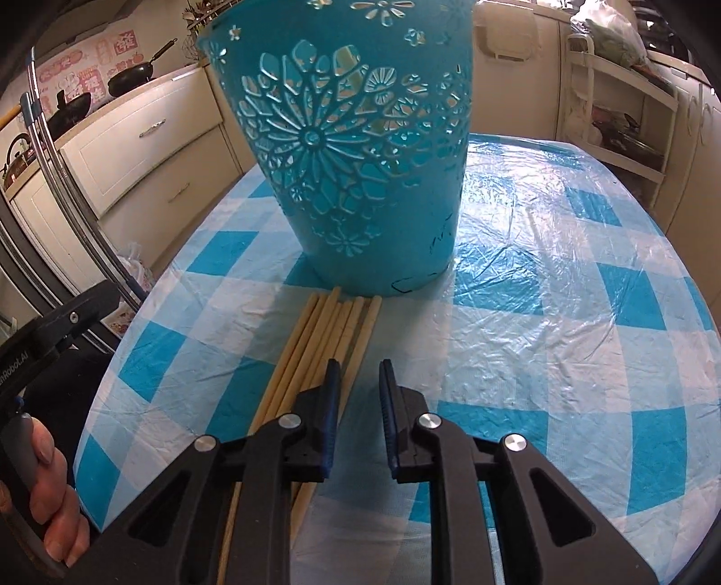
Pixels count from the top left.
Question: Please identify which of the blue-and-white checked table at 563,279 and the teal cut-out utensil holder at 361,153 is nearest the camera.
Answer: The teal cut-out utensil holder.

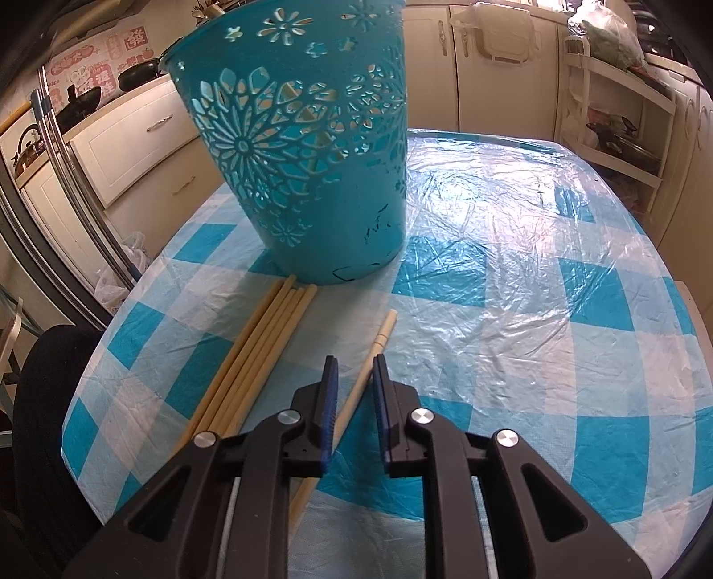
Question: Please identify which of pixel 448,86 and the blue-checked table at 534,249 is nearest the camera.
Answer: The blue-checked table at 534,249.

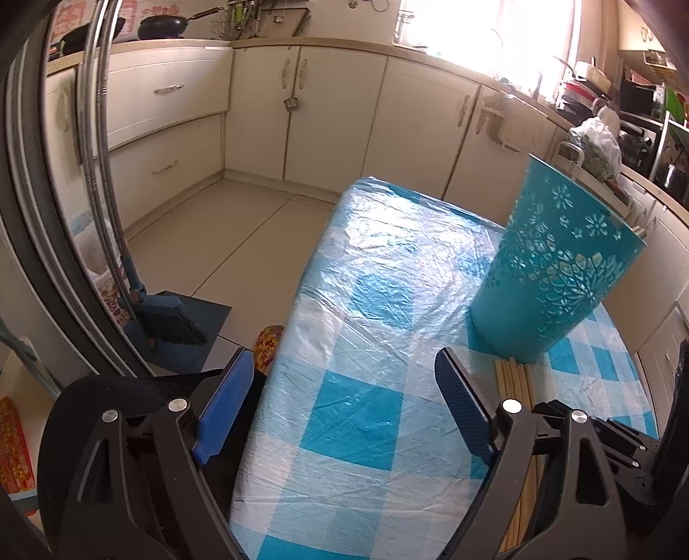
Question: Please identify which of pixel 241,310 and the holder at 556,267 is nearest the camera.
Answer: The holder at 556,267.

